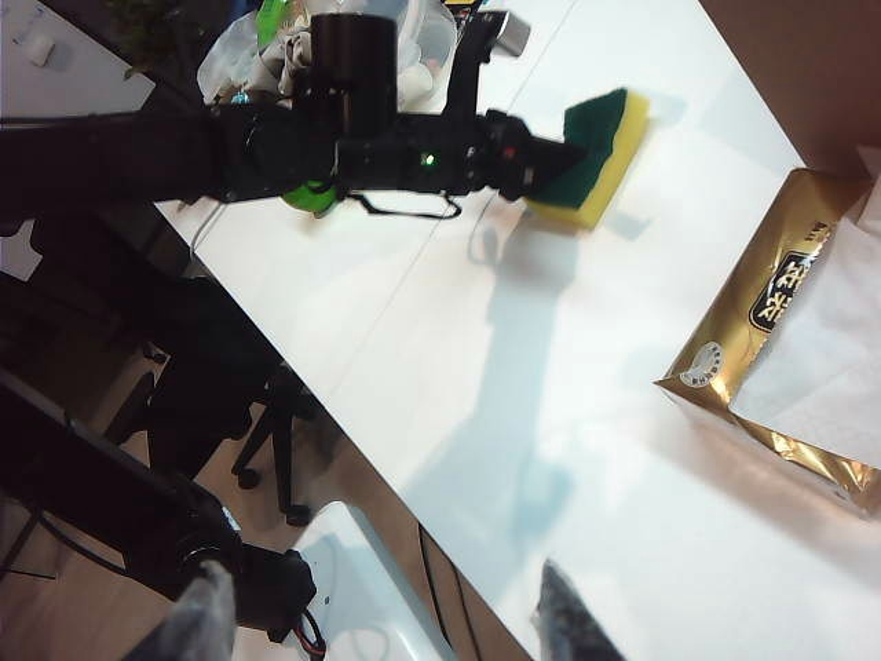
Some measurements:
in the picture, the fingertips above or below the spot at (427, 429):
below
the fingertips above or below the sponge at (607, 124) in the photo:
below
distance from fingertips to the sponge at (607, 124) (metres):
0.449
